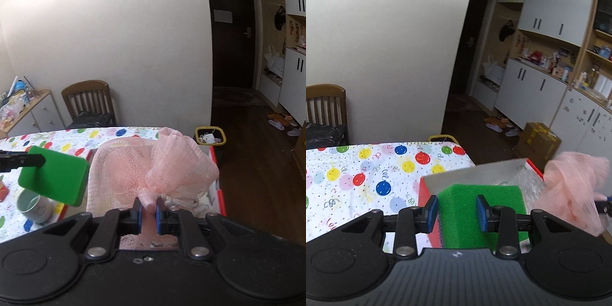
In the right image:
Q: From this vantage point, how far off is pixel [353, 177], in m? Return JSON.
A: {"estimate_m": 0.386}
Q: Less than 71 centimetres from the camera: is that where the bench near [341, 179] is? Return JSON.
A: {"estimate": true}
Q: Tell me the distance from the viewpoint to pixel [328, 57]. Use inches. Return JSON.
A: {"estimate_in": 27.3}
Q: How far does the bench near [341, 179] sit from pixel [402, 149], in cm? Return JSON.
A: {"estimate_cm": 20.4}
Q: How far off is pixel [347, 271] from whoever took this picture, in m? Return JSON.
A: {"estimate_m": 0.040}
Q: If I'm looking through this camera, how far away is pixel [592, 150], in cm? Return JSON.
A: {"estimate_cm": 132.5}
